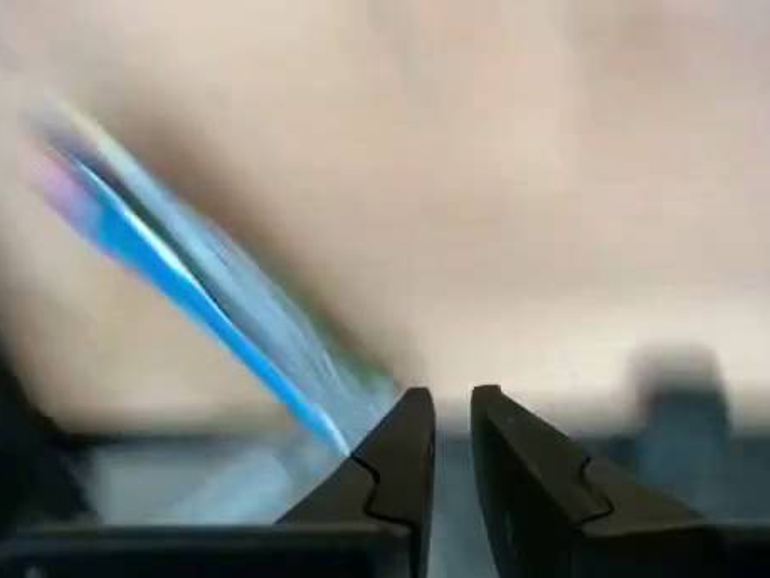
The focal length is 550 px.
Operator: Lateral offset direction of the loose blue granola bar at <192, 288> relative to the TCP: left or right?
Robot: left
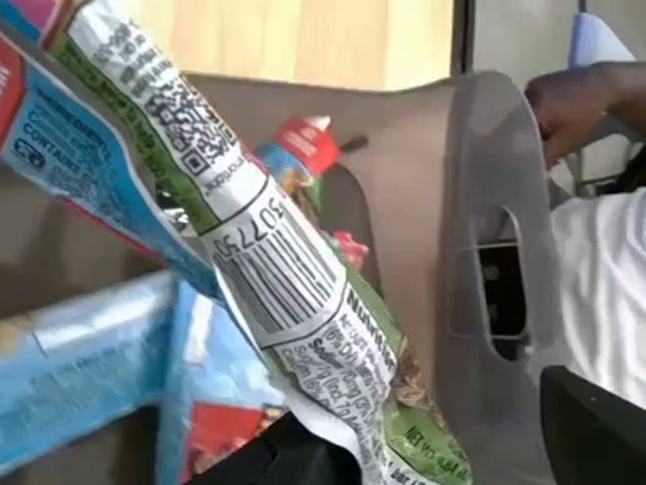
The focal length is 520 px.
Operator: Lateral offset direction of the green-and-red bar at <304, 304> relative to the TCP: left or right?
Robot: left
